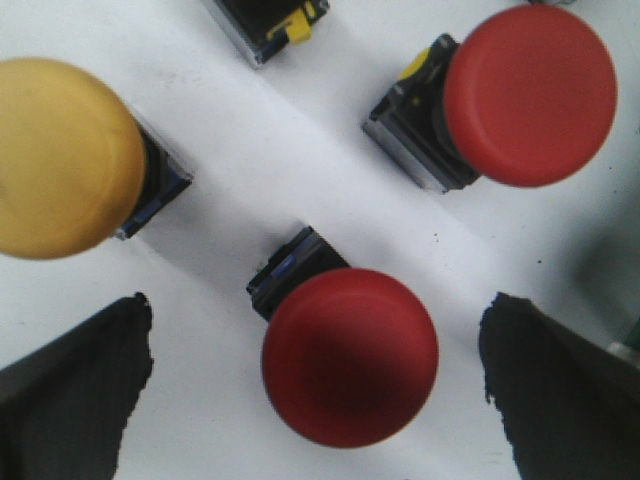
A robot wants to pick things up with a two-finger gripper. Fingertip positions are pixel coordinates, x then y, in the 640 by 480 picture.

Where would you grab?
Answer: [[231, 385], [429, 266]]

